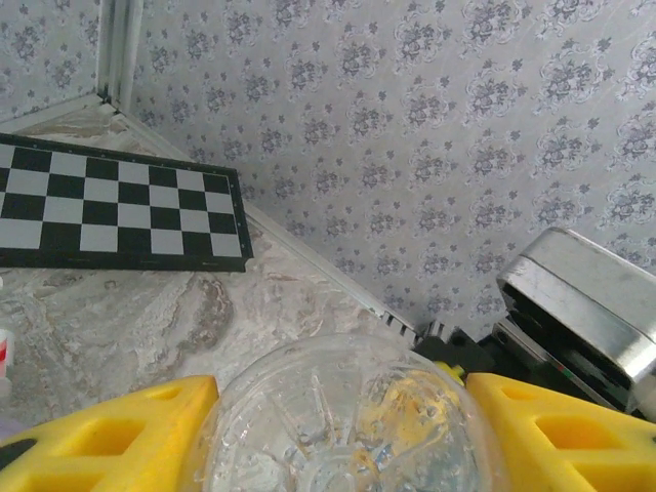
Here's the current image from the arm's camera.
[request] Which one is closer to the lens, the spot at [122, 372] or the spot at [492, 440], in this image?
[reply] spot at [492, 440]
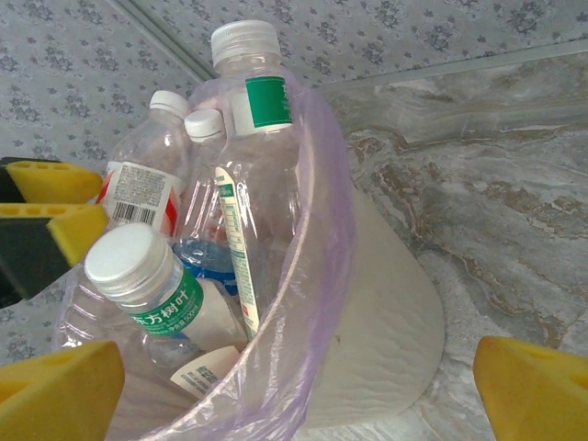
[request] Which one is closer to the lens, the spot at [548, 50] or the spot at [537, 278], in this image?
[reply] spot at [537, 278]
